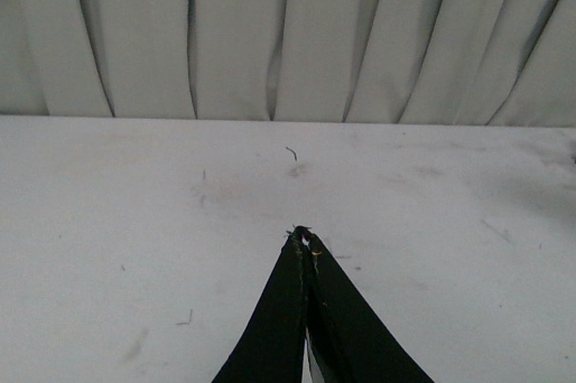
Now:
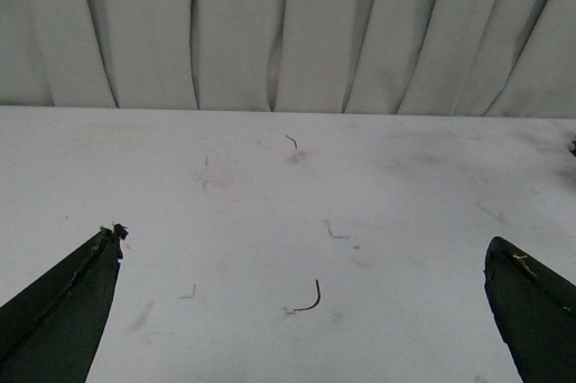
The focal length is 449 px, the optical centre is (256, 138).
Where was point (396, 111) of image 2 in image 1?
[398, 120]
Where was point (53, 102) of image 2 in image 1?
[47, 111]
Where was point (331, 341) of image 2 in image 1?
hidden
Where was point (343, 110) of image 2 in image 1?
[344, 119]
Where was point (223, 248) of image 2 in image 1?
[221, 269]
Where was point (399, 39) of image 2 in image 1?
[402, 48]
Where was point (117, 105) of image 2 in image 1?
[113, 115]
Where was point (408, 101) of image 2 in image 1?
[410, 110]
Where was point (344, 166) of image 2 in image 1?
[345, 179]
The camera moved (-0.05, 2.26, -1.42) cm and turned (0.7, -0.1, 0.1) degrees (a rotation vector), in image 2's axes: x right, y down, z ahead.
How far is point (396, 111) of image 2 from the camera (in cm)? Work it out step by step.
In image 1: (398, 120)
Lens distortion: small
With the camera's turn undone = (398, 120) rotated by (-0.7, 0.1, -0.1) degrees = (399, 125)
Parallax in y = 125 - 111 = 14 px
Pixels from centre = 125 - 138 = -13 px
Depth = (focal length · move down - pixels from centre · move ahead) / parallax = (449 · 2.26 - (-13) · (-1.42)) / 14 = (1014.74 - 18.46) / 14 = 996.28 / 14 = 71.2 cm
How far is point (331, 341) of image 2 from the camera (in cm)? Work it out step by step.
In image 1: hidden, so can't triangulate
Estimated depth ≈ 36.1 cm
